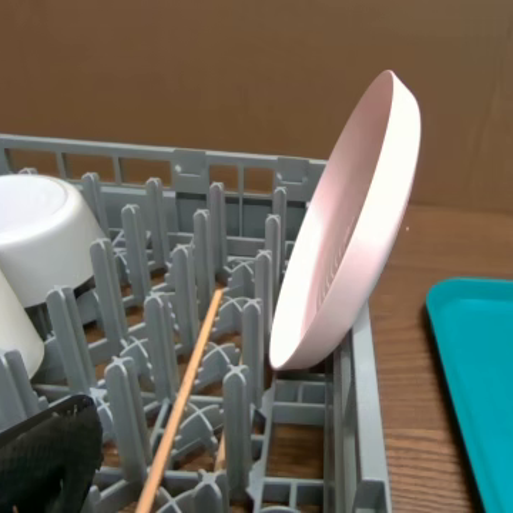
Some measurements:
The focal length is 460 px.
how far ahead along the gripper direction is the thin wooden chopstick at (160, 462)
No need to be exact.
9 centimeters.

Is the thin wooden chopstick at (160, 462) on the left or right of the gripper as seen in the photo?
Left.

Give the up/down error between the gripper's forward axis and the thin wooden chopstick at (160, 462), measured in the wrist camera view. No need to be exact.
12 centimeters down.

